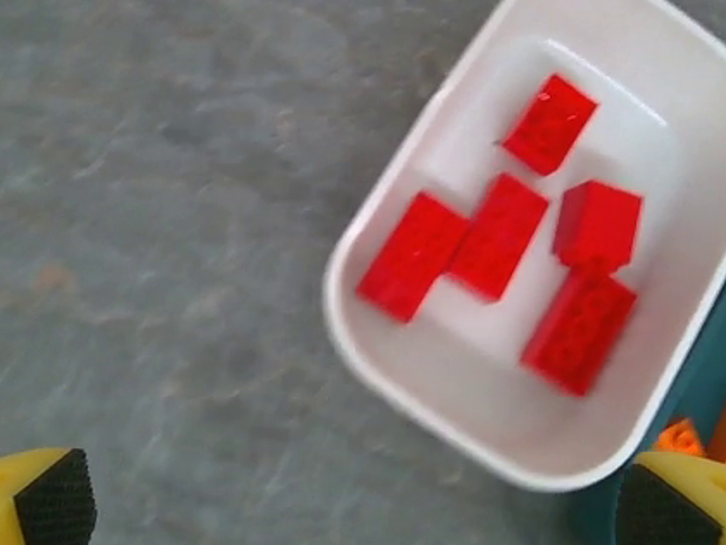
The TCP must translate sideways to align with the red lego @ <506, 221>, by 7.8 centimeters to the right.
The sideways correction needed to align the end effector with the white container @ <683, 131> is 18.6 centimeters to the right.
In the gripper's forward direction, the gap from the tips to the white container @ <683, 131> measures 30.4 centimeters.
The fingertips would draw even with the red lego @ <506, 221> after a forward move of 25.5 centimeters.
